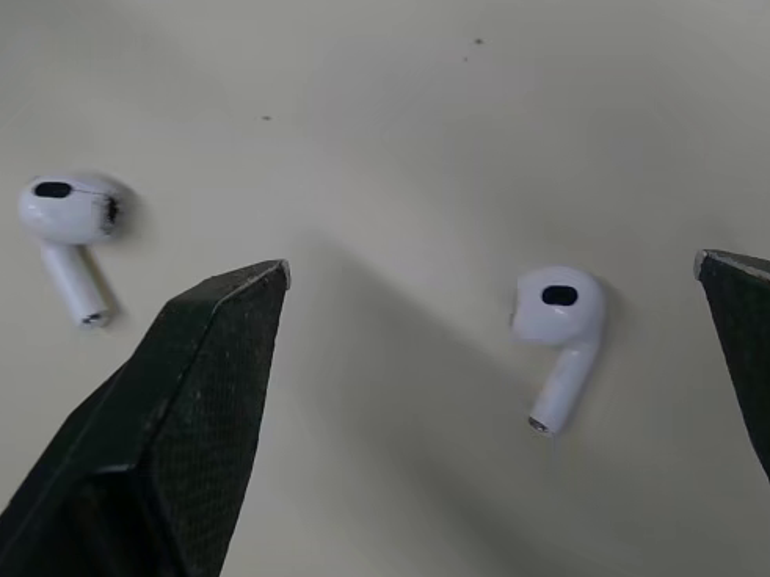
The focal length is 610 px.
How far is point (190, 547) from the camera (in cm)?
6.4
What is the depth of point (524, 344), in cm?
12.1
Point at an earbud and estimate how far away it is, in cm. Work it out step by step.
Location: (559, 300)
Opposite edges: (559, 267), (559, 431)
Size in the image = 431 - 267 = 164 px
True size: about 3.1 cm
Distance from the camera = focal length * true size / size in the image = 610 * 3.1 / 164 = 11.5 cm
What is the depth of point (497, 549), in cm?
11.2
